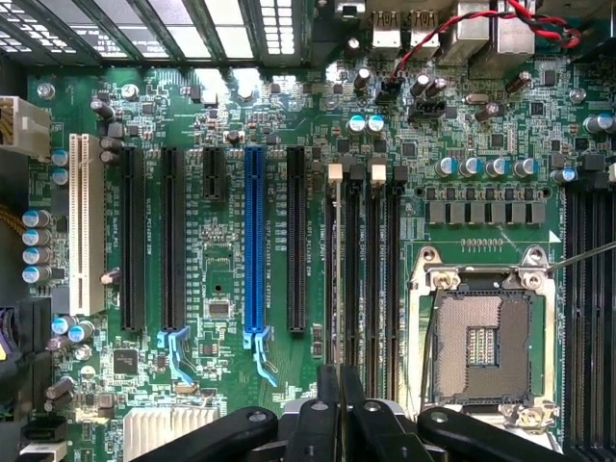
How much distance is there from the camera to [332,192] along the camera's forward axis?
184 mm

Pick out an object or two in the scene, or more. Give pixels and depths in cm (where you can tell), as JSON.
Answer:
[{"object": "ram", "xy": [339, 290]}, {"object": "bare CPU socket", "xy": [481, 337], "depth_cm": 19.4}]

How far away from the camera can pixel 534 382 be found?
0.195 m

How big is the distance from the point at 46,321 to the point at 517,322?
0.238 m

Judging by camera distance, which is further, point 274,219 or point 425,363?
point 274,219

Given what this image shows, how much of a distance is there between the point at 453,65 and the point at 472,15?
0.058 meters

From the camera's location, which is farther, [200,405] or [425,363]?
[200,405]

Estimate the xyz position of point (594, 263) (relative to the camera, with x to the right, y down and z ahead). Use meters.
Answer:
(0.147, 0.014, 0.191)

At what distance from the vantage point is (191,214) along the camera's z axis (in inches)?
7.58

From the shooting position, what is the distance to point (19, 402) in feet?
0.557

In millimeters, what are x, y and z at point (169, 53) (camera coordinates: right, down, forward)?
(-66, -87, 180)

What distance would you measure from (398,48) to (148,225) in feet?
0.493

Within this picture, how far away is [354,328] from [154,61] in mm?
168

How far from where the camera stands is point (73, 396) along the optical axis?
7.52 inches

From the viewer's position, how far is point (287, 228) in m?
0.191

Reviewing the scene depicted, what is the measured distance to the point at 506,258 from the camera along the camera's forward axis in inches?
7.67

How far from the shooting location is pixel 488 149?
194 mm
